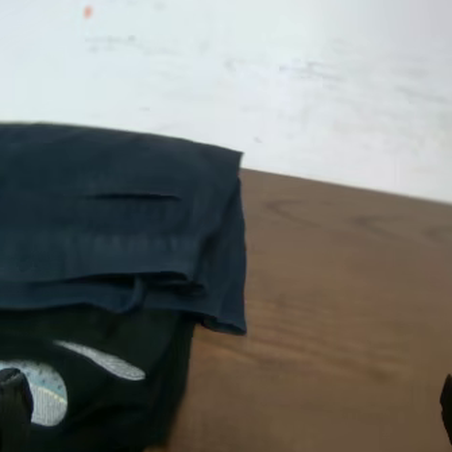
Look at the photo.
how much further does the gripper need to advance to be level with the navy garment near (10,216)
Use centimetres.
20.0 centimeters
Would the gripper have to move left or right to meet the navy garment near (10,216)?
left
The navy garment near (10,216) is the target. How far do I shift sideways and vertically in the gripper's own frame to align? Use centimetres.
15.5 centimeters left / 4.6 centimeters down
